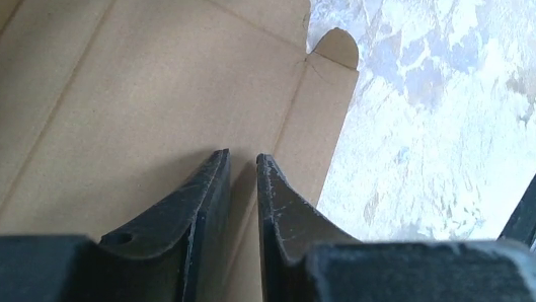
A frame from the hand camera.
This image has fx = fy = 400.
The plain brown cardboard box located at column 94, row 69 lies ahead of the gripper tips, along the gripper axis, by 20 mm.
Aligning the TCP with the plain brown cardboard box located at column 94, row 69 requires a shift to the left.
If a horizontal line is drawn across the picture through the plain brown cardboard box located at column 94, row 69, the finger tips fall below it.
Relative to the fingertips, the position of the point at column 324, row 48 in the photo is higher.
